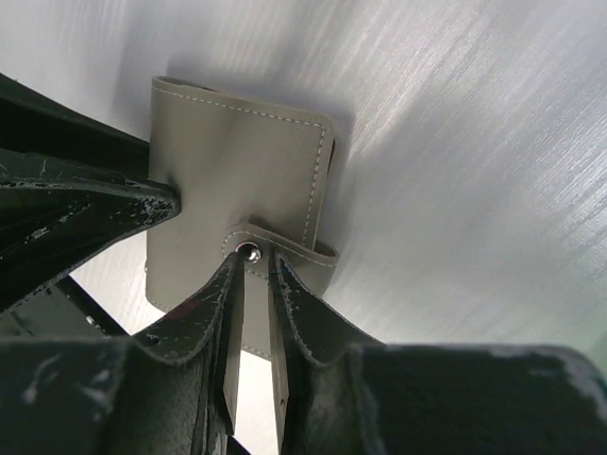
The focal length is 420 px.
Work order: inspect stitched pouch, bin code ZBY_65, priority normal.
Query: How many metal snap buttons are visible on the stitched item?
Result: There is one snap button visible.
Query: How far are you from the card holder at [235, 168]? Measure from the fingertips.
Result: 0.034 m
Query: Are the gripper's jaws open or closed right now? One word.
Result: Closed
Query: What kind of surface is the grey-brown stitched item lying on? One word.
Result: Table
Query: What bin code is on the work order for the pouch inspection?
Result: The bin code is ZBY_65.
